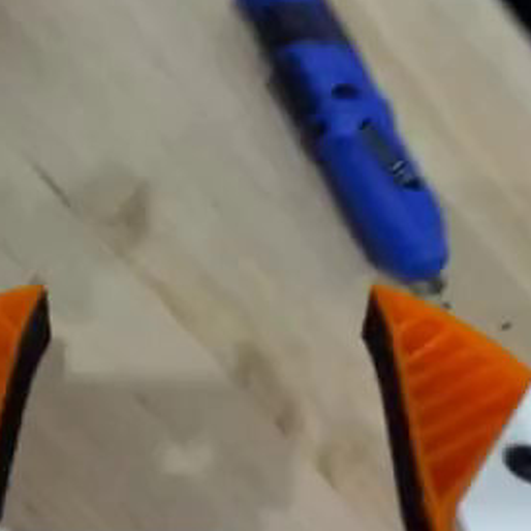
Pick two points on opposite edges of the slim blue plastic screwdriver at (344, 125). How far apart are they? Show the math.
Real size ~ 4.8 cm
Edge pixels: (307, 145), (388, 103)
Size in the image = sqrt((388 - 307)**2 + (145 - 103)**2) = 91 px
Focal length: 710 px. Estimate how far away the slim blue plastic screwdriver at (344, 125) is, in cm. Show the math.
Distance = focal length * real size / size in the image = 710 * 4.8 / 91 = 37.5 cm
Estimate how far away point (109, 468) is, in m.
0.367
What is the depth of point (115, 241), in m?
0.380
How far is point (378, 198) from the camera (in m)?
0.380
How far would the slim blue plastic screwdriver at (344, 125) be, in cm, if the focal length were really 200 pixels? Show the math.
Distance = focal length * real size / size in the image = 200 * 4.8 / 91 = 10.5 cm
